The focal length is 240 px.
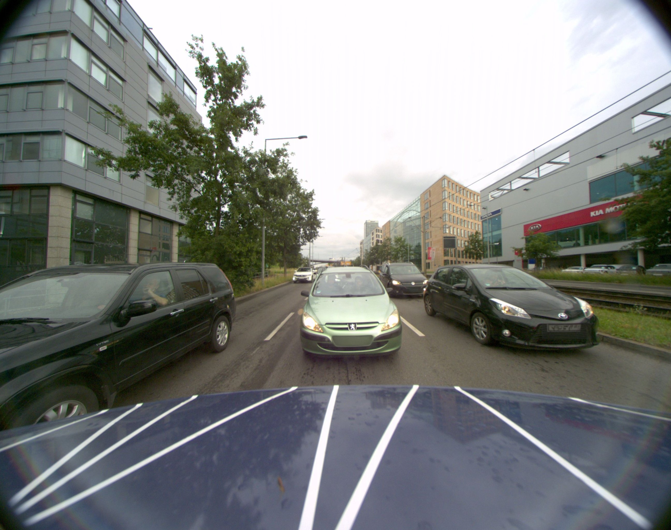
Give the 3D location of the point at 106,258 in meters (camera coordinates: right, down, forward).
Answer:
(-17.84, -0.69, 18.26)

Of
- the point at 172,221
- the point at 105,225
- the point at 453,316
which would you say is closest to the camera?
the point at 453,316

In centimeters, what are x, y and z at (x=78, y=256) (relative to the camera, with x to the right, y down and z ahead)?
(-1824, -79, 1663)

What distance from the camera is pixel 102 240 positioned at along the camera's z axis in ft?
59.2

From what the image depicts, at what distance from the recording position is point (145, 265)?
22382mm

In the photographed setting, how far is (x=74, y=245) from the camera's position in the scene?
16.1m

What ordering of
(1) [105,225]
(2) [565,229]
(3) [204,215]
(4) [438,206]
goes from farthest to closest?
1. (4) [438,206]
2. (2) [565,229]
3. (1) [105,225]
4. (3) [204,215]

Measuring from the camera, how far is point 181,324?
10.6ft

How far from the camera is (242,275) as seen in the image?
1258 cm

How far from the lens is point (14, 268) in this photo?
15.3 meters

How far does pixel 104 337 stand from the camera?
2301 millimetres

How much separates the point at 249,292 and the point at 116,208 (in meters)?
15.2

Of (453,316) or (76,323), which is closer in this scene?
(76,323)

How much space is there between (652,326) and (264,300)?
12.5 m

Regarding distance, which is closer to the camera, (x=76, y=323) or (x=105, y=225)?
(x=76, y=323)

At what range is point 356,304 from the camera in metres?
4.33

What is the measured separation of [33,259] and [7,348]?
22367 mm

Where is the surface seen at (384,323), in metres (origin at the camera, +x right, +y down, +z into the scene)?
(0.75, 0.87, 3.71)

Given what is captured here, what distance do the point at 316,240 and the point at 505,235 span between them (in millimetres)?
41069

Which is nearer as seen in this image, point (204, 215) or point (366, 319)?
point (366, 319)

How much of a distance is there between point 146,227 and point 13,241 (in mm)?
8029

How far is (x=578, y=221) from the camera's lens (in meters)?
33.2

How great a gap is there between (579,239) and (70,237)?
66.5 meters
